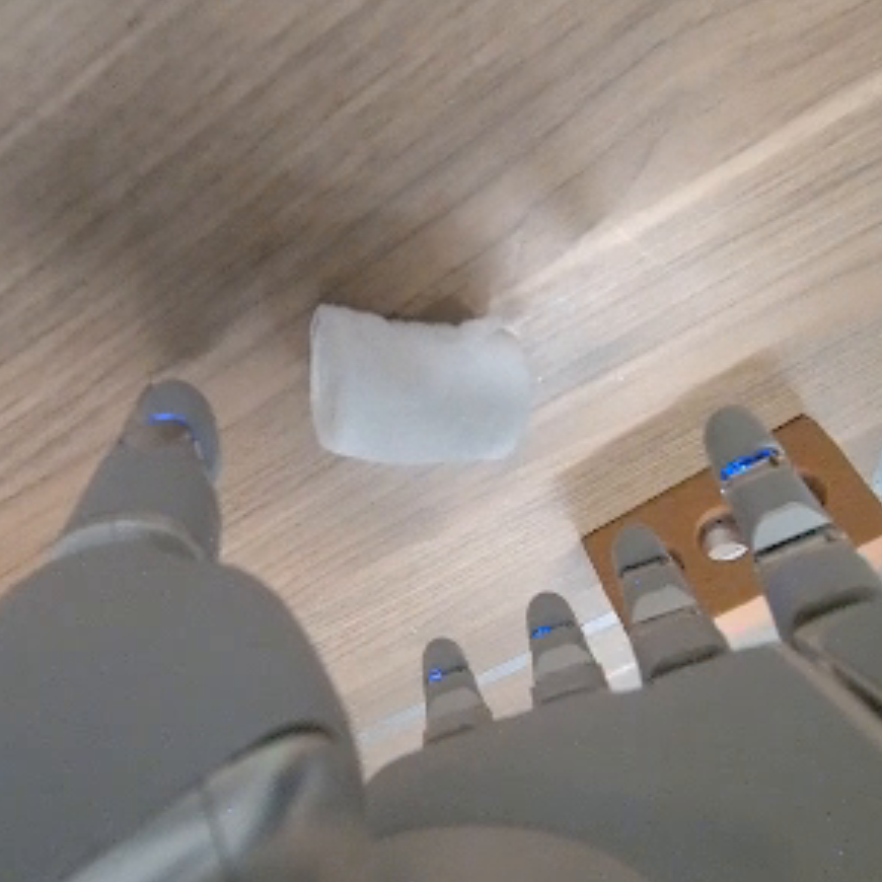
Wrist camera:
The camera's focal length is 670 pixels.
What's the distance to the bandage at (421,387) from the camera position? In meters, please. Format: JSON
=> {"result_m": 0.16}
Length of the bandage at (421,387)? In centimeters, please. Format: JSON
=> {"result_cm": 6}
